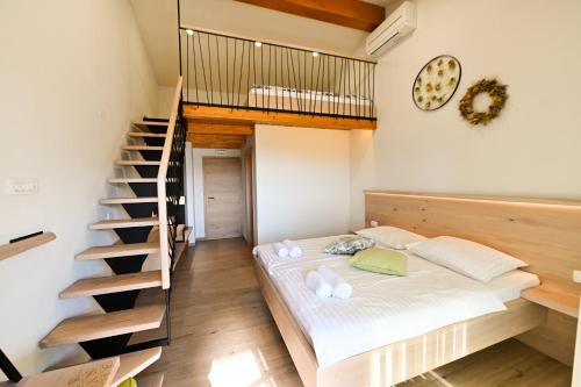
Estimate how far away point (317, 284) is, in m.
1.558
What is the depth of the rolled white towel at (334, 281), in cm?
149.9
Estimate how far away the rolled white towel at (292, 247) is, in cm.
225.6
